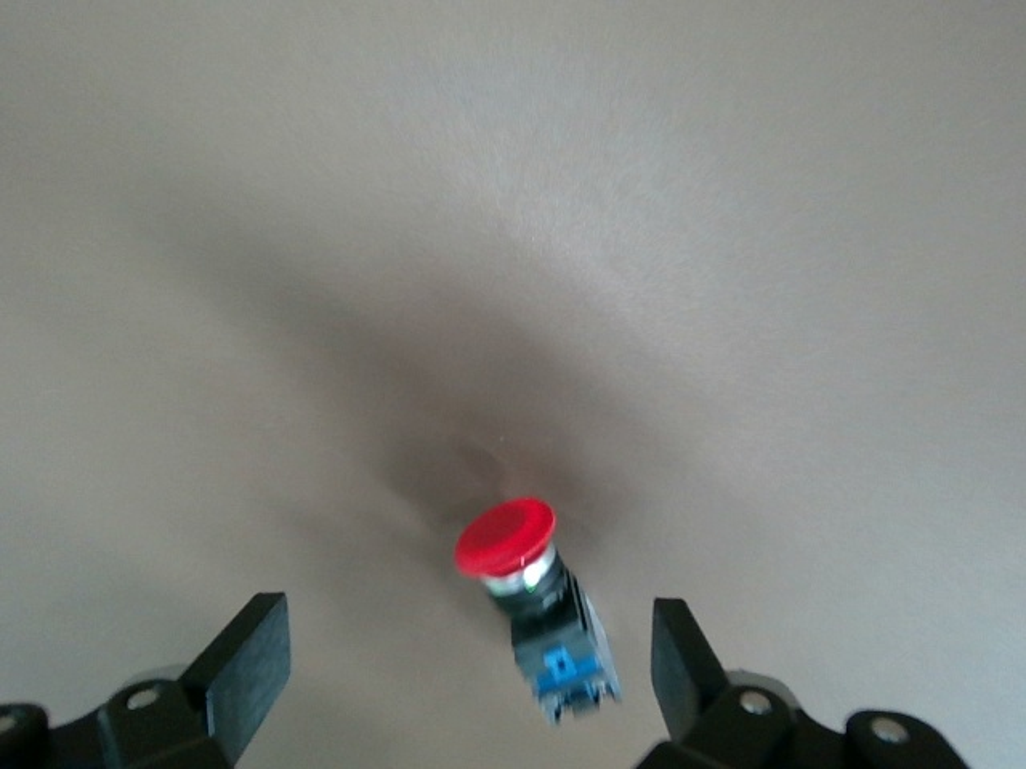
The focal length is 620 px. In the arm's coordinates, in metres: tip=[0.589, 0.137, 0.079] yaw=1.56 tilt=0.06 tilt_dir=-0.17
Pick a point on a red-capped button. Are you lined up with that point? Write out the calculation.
Red-capped button: at (507, 537)
Where the gripper would land: (486, 524)
Gap right in the picture ≈ 0.008 m
Gap up in the picture ≈ -0.002 m
Picture right, in the arm's axes = (cos(yaw), sin(yaw)) = (cos(1.56), sin(1.56)) = (0.011, 1.000)
Picture up, in the arm's axes = (-sin(yaw), cos(yaw)) = (-1.000, 0.011)
Move = gap right × picture right + gap up × picture up = 0.008 × (0.011, 1.000) + (-0.002) × (-1.000, 0.011) = (0.002, 0.008) m
New position = tip + move = (0.589, 0.137) + (0.002, 0.008) = (0.591, 0.145) m
Distance to move = √(0.002² + 0.008²) = 0.008 m
Lined up (within 0.02 m)? 0.008 < 0.02, so yes
